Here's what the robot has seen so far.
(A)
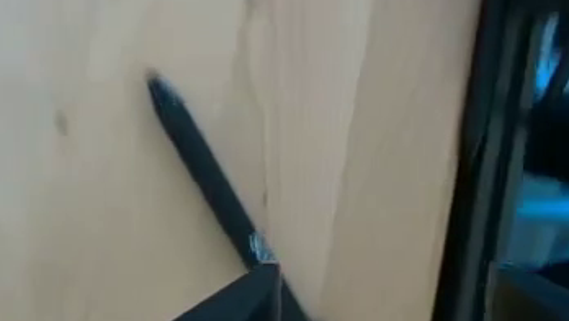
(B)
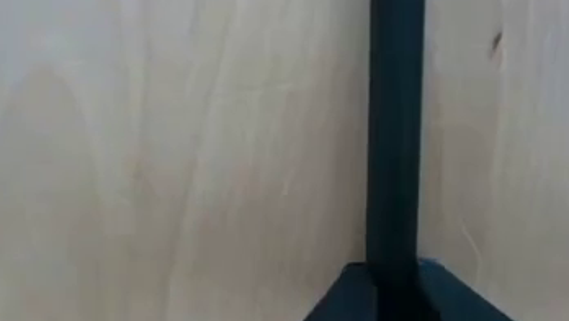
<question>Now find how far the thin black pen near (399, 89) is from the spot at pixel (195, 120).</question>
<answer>About 40 millimetres</answer>
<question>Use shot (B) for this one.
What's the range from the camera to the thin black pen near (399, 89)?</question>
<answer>About 97 millimetres</answer>
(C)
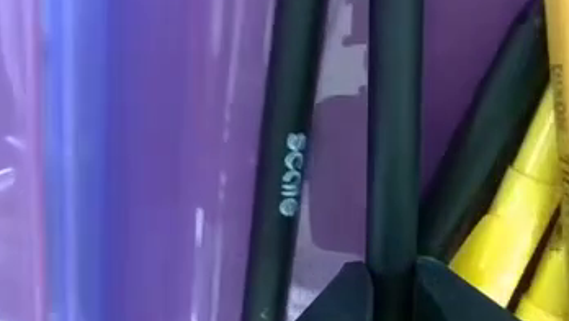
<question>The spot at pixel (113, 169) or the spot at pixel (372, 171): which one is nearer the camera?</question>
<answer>The spot at pixel (372, 171)</answer>
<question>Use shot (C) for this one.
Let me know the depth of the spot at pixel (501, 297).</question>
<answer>About 103 millimetres</answer>
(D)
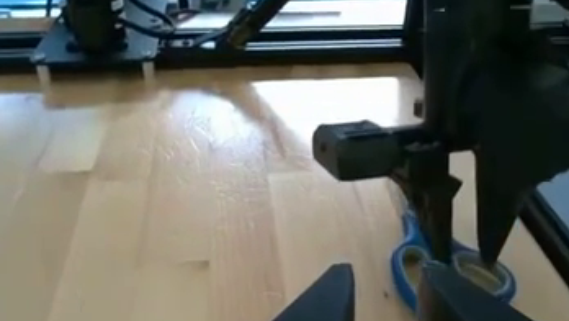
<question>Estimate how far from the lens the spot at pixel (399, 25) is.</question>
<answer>About 669 millimetres</answer>
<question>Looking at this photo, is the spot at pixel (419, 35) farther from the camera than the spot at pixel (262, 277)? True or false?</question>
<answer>True</answer>
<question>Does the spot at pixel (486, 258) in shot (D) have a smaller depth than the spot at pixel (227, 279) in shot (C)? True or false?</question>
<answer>False</answer>
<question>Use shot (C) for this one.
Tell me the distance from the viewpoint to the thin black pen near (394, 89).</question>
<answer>About 96 millimetres</answer>
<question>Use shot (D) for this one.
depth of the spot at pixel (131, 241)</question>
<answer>About 378 millimetres</answer>
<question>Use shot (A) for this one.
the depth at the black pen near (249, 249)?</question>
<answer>About 187 millimetres</answer>
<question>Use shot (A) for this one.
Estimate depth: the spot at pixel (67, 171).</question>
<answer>About 175 millimetres</answer>
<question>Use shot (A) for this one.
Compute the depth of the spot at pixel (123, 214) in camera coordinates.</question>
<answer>About 178 millimetres</answer>
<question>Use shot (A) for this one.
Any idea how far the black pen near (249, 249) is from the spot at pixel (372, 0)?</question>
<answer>About 107 millimetres</answer>
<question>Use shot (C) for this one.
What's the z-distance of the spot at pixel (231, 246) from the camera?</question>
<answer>About 130 millimetres</answer>
